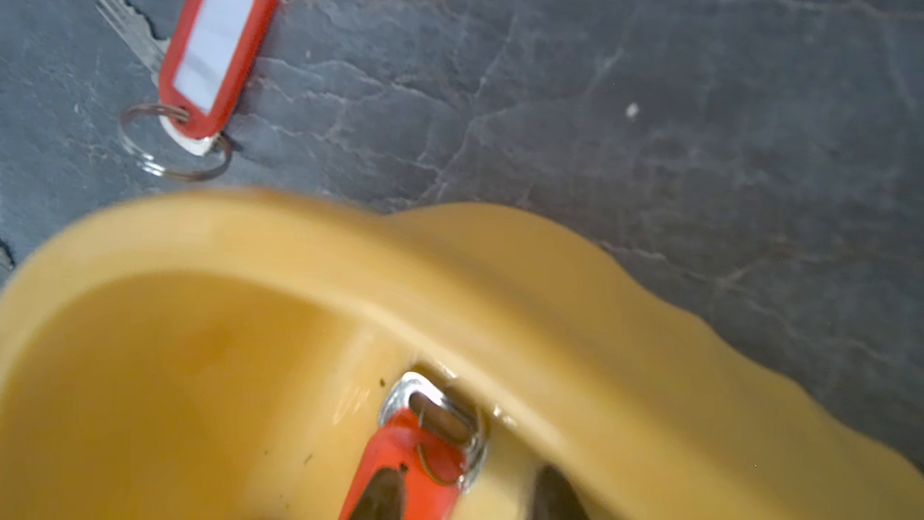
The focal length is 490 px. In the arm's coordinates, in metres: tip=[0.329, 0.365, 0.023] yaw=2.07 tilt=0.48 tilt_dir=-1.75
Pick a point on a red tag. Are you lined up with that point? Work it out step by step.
Red tag: pixel (400, 446)
Spot straight below the gripper: (483, 455)
Gap right in the picture ~ -0.017 m
Gap up in the picture ~ 0.001 m
Picture right, in the arm's axes = (cos(yaw), sin(yaw)) = (cos(2.07), sin(2.07)) = (-0.479, 0.878)
Picture up, in the arm's axes = (-sin(yaw), cos(yaw)) = (-0.878, -0.479)
Move = gap right * picture right + gap up * picture up = -0.017 * (-0.479, 0.878) + 0.001 * (-0.878, -0.479) = (0.007, -0.015) m
New position = tip + move = (0.329, 0.365) + (0.007, -0.015) = (0.336, 0.350) m
Length of the move = sqrt(0.007**2 + (-0.015)**2) = 0.017 m
Lined up (within 0.02 m)? 0.017 < 0.02, so yes
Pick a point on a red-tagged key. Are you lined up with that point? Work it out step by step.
Red-tagged key: pixel (230, 6)
Spot straight below the gripper: (483, 455)
Gap right in the picture ~ -0.063 m
Gap up in the picture ~ 0.087 m
Picture right, in the arm's axes = (cos(yaw), sin(yaw)) = (cos(2.07), sin(2.07)) = (-0.479, 0.878)
Picture up, in the arm's axes = (-sin(yaw), cos(yaw)) = (-0.878, -0.479)
Move = gap right * picture right + gap up * picture up = -0.063 * (-0.479, 0.878) + 0.087 * (-0.878, -0.479) = (-0.046, -0.097) m
New position = tip + move = (0.329, 0.365) + (-0.046, -0.097) = (0.283, 0.268) m
Length of the move = sqrt((-0.046)**2 + (-0.097)**2) = 0.107 m
Lined up (within 0.02 m)? 0.107 >= 0.02, so no
